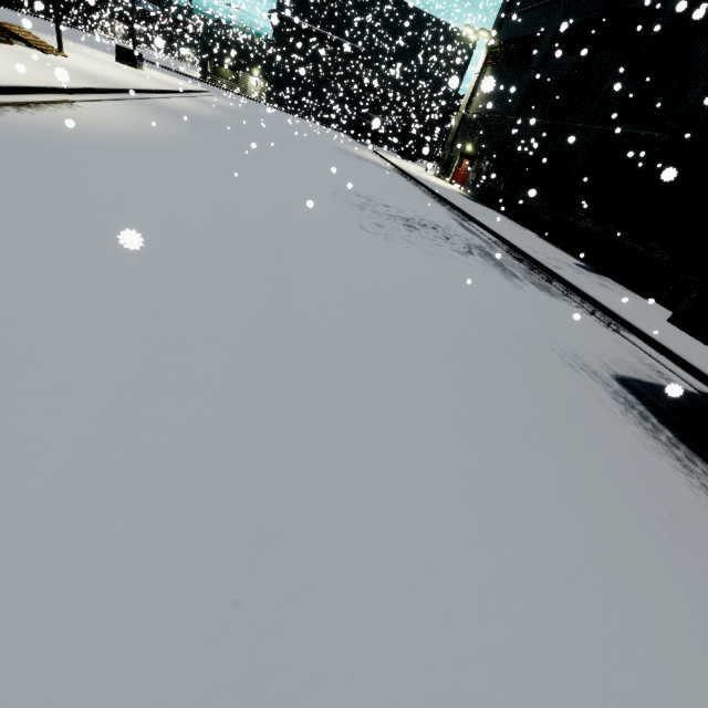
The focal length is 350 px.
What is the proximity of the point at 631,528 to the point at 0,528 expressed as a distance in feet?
15.0

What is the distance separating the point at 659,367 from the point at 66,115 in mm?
15349

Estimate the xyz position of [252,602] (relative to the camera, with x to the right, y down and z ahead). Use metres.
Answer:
(-0.54, 1.31, 1.87)

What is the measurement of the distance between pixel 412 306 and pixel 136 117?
12.5 m

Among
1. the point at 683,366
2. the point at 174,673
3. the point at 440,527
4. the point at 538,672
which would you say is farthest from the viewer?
the point at 683,366

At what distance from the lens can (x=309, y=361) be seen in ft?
12.3

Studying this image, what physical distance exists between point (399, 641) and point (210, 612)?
1018 mm

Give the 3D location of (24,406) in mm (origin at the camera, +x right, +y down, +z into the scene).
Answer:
(-2195, 351, 2361)

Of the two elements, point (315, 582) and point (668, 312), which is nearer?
point (315, 582)

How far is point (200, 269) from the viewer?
466 cm

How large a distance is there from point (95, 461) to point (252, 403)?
3.72ft

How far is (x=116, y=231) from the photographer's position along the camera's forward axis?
15.7 ft

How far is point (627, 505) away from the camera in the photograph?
345cm

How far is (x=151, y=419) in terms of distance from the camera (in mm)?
2574

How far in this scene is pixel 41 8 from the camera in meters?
8.45

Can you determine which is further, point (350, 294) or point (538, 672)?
point (350, 294)

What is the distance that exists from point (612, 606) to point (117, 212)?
7184 mm

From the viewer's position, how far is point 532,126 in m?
20.3

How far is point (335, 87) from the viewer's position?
154ft

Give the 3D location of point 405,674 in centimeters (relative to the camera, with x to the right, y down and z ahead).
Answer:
(26, 165, 182)

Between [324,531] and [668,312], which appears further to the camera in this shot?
[668,312]

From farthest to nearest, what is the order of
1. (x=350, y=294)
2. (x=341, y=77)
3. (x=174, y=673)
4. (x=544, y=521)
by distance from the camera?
(x=341, y=77)
(x=350, y=294)
(x=544, y=521)
(x=174, y=673)

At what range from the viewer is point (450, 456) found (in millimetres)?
3238
